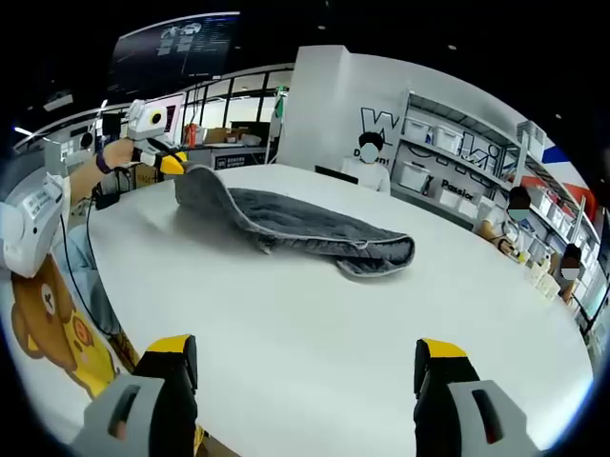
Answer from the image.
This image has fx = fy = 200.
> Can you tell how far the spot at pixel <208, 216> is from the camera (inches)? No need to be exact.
17 inches from the camera.
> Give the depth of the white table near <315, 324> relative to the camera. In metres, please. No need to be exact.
I'd say 0.24 metres.
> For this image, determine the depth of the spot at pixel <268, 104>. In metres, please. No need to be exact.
It's about 3.15 metres away.
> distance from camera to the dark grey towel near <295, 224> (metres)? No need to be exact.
The depth is 0.40 metres.
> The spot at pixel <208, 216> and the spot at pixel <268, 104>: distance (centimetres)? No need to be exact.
383 centimetres
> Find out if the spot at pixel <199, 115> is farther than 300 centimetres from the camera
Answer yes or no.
yes
